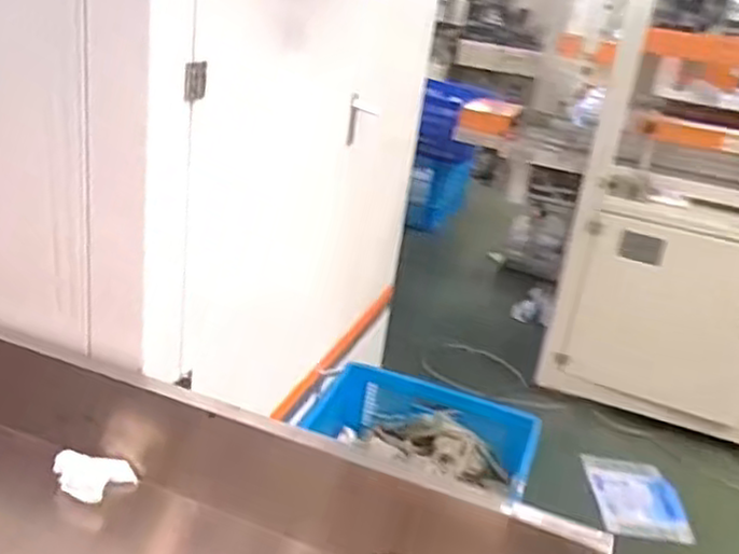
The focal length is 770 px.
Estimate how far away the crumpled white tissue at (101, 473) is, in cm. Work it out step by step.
Edges: (51, 468), (138, 484)
Actual size ≈ 12.4 cm
Size in pixels = √((138 - 51)² + (484 - 468)²) = 88 px
Distance = focal length × actual size / size in pixels = 770 × 12.4 / 88 = 108.5 cm
